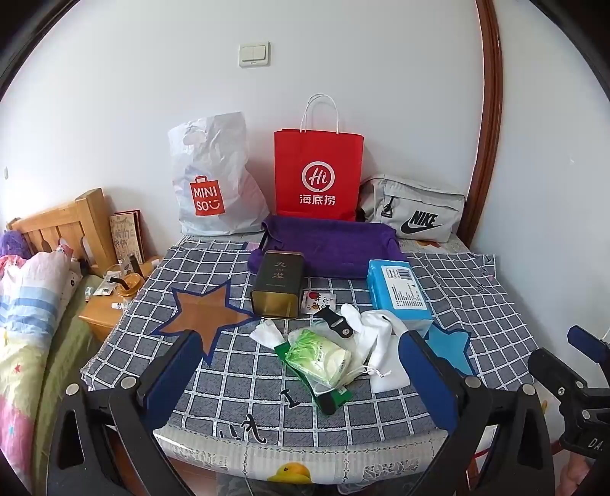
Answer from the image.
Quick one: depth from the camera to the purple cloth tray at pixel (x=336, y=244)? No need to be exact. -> The camera sees the purple cloth tray at pixel (x=336, y=244) at a depth of 60cm.
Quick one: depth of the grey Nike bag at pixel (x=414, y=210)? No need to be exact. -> The camera sees the grey Nike bag at pixel (x=414, y=210) at a depth of 60cm.
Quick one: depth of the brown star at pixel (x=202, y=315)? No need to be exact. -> The camera sees the brown star at pixel (x=202, y=315) at a depth of 39cm.
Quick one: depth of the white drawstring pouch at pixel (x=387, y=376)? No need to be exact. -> The camera sees the white drawstring pouch at pixel (x=387, y=376) at a depth of 28cm.
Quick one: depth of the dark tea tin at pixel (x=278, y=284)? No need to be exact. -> The camera sees the dark tea tin at pixel (x=278, y=284) at a depth of 38cm.
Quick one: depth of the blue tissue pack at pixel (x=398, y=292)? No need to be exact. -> The camera sees the blue tissue pack at pixel (x=398, y=292) at a depth of 38cm.
